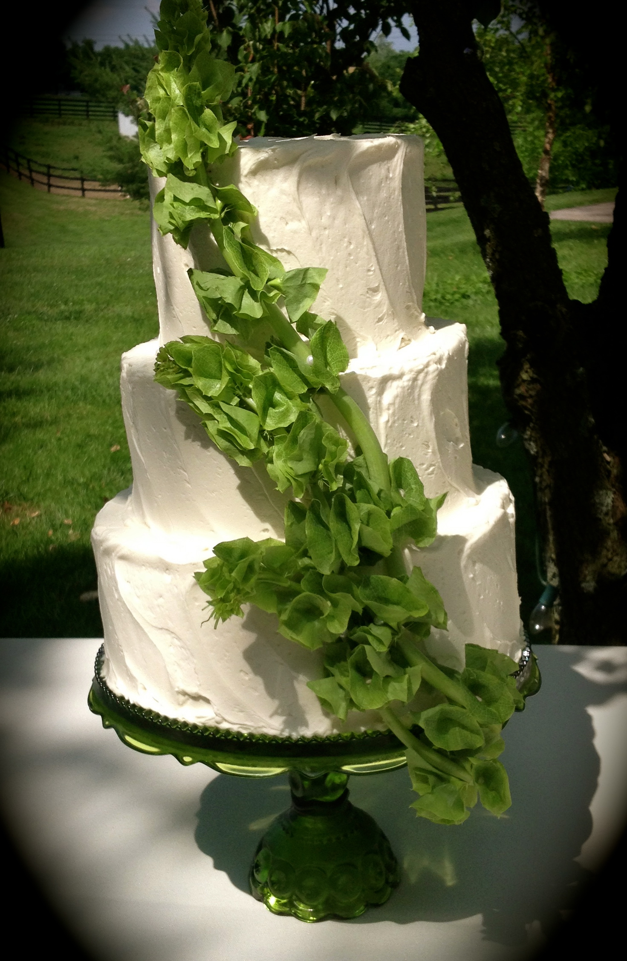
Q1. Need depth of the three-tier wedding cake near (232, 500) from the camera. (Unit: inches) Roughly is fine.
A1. approx. 33 in

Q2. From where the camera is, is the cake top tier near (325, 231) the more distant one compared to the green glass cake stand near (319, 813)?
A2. no

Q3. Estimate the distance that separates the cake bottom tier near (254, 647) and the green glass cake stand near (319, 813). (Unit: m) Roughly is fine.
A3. approx. 0.19 m

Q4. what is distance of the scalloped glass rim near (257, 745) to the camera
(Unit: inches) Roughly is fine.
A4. approx. 32 in

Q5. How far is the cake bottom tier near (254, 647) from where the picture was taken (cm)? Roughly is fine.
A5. approx. 81 cm

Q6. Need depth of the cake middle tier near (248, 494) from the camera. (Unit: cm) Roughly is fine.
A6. approx. 82 cm

